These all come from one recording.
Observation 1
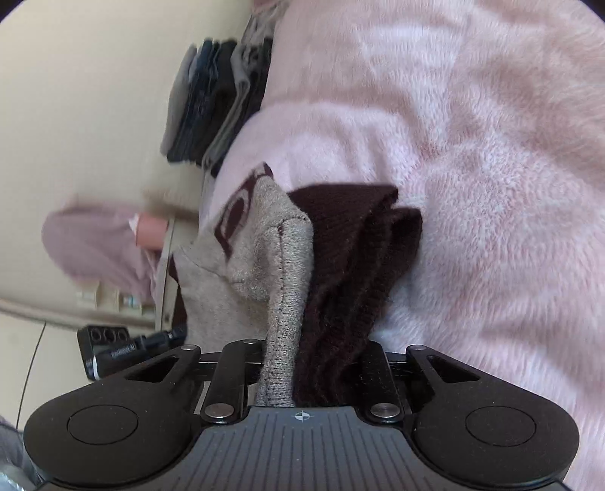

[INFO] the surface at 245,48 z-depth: 48.5 centimeters.
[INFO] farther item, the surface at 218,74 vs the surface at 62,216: The surface at 62,216.
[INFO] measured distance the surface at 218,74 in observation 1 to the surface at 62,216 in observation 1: 101.7 centimeters.
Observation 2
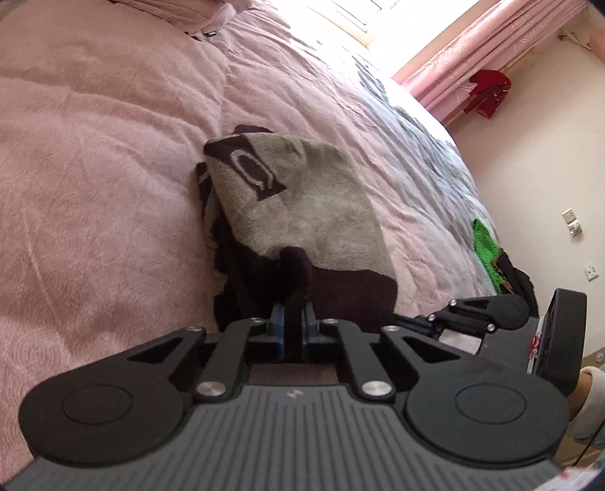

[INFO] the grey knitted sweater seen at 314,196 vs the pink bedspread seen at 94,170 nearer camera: The pink bedspread.
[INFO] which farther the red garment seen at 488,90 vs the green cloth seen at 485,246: The red garment.
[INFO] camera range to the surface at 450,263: 51.1 centimeters.
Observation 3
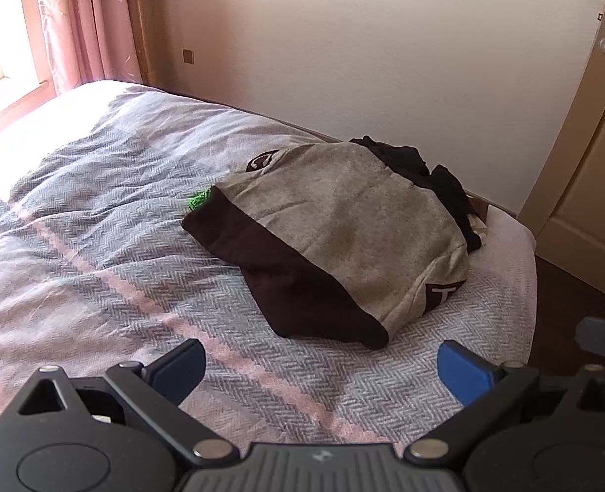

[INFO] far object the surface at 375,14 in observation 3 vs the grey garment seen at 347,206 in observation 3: The surface at 375,14 in observation 3.
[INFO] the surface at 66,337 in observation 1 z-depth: 114.6 centimeters.
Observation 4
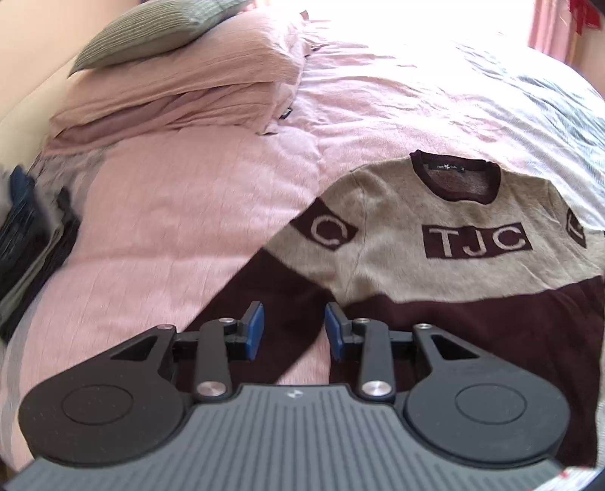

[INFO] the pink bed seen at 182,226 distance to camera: 39.3 centimeters.
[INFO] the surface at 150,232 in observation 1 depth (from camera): 102.2 centimeters.
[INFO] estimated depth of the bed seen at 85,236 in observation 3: 63.3 centimeters.
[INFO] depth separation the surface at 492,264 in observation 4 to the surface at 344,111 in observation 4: 22.0 centimeters.
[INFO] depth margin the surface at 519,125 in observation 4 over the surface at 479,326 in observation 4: 17.6 centimeters.
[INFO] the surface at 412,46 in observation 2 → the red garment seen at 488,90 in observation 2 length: 62.4 centimeters.
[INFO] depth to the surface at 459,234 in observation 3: 66.0 centimeters.
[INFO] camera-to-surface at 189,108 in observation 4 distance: 50.1 centimeters.
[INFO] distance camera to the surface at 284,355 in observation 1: 8.9 centimeters.
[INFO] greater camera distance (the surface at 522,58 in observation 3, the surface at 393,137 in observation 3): The surface at 393,137 in observation 3.
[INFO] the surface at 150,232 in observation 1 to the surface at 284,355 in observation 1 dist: 111.4 centimeters.
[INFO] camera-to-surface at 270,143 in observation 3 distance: 78.5 centimeters.
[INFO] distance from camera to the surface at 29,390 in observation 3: 7.5 centimeters.
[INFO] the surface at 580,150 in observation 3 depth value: 116.7 centimeters.
